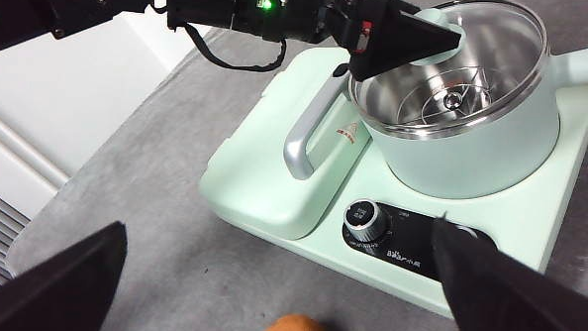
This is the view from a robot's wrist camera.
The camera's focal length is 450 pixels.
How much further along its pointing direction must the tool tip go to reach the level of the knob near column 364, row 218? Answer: About 234 mm.
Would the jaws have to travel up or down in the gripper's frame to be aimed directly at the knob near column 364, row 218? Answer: Down.
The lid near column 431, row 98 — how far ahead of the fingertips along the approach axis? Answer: About 275 mm.
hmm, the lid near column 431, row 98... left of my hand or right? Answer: Right.
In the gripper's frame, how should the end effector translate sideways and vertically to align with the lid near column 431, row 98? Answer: 134 mm to the right; 48 mm down.
